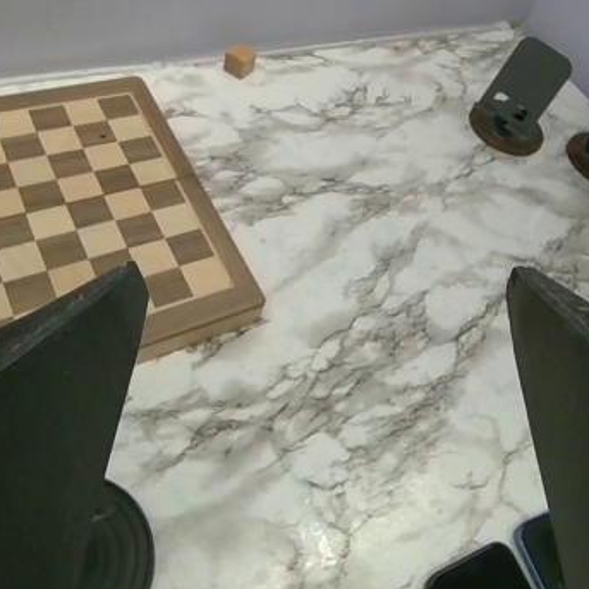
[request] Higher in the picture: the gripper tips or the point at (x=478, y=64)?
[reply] The point at (x=478, y=64)
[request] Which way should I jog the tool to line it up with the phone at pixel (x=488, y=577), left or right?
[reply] Right
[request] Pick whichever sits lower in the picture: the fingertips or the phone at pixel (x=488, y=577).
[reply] The phone at pixel (x=488, y=577)
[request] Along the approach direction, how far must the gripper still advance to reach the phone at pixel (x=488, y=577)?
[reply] 0.013 m
